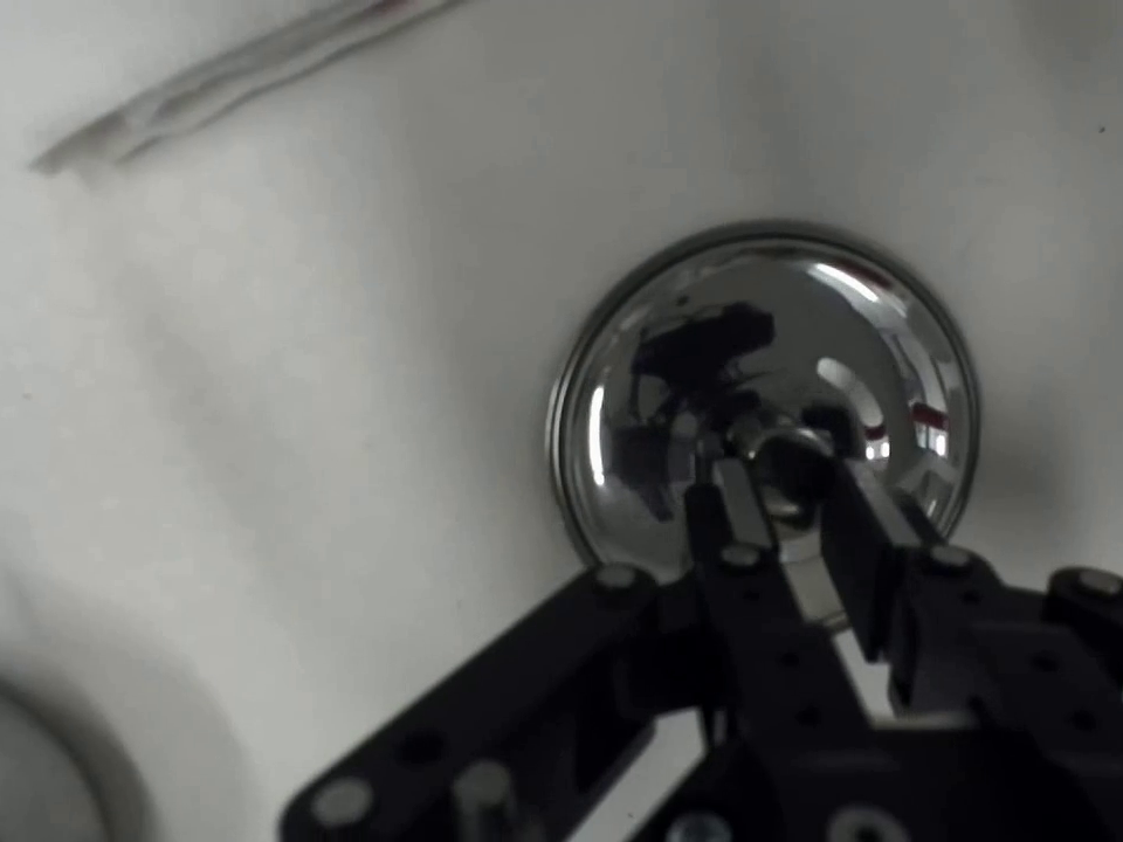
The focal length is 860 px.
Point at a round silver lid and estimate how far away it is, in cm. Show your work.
Location: (773, 337)
Opposite edges: (568, 363), (975, 460)
Size in the image = √((975 - 568)² + (460 - 363)²) = 418 px
True size ≈ 9.0 cm
Depth = focal length · true size / size in the image = 860 · 9.0 / 418 = 18.5 cm
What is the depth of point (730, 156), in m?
0.174
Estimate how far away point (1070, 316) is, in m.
0.186
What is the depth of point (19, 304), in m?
0.172
